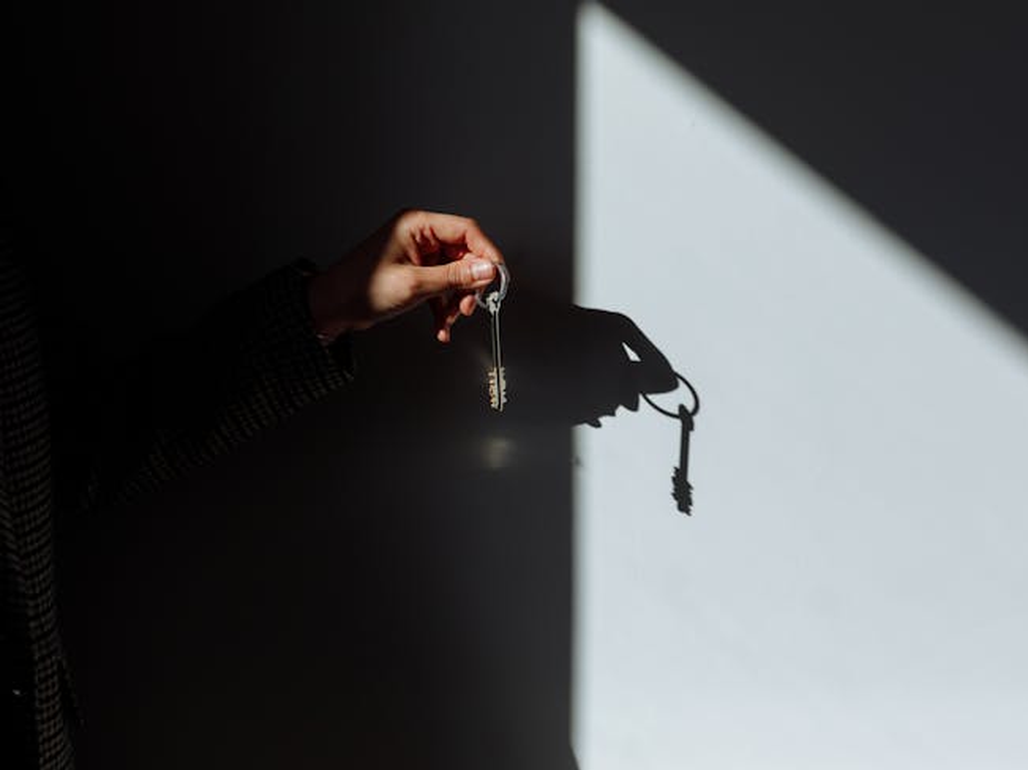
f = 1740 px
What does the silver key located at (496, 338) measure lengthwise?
Approx. 0.11 metres.

